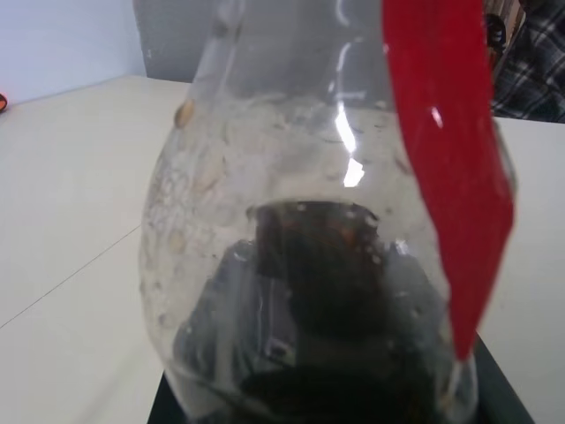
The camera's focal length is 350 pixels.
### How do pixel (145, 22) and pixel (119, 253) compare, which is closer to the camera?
pixel (119, 253)

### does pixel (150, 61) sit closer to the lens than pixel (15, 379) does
no

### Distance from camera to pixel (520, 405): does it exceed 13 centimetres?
no

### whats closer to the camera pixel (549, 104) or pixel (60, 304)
pixel (60, 304)

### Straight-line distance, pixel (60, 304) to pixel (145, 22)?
approx. 68 centimetres

